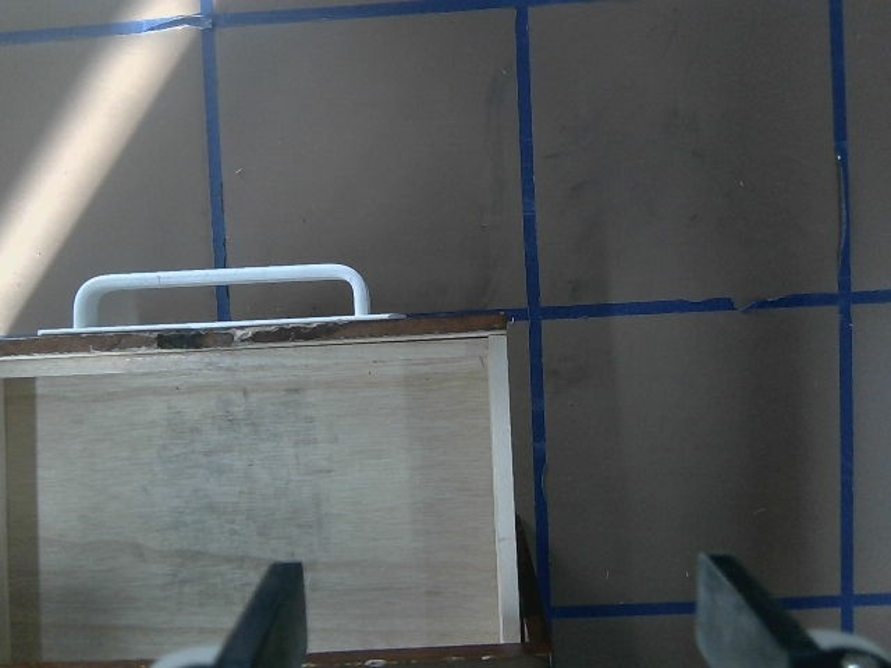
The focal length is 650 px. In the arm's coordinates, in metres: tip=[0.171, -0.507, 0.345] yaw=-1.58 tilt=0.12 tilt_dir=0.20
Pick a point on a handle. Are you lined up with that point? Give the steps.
Handle: pixel (91, 292)
Where the gripper would land: (481, 435)
Error right in the picture: about -0.217 m
Error up in the picture: about 0.088 m
Picture right, in the arm's axes = (cos(yaw), sin(yaw)) = (cos(-1.58), sin(-1.58)) = (-0.009, -1.000)
Picture up, in the arm's axes = (-sin(yaw), cos(yaw)) = (1.000, -0.009)
Move = error right * picture right + error up * picture up = -0.217 * (-0.009, -1.000) + 0.088 * (1.000, -0.009) = (0.090, 0.216) m
Target = tip + move = (0.171, -0.507) + (0.090, 0.216) = (0.261, -0.291) m
Distance to move = sqrt(0.090^2 + 0.216^2) = 0.234 m
Lined up (within 0.02 m)? 0.234 >= 0.02, so no
